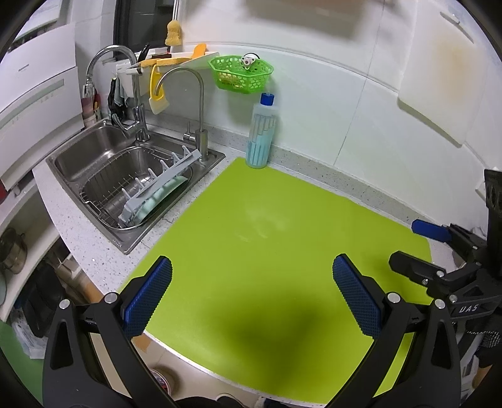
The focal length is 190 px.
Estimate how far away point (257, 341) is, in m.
0.24
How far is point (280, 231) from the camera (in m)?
0.40
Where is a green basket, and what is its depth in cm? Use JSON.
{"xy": [231, 77], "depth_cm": 36.5}
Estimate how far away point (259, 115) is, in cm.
43.6
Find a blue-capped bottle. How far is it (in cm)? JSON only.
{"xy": [264, 119], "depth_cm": 43.9}
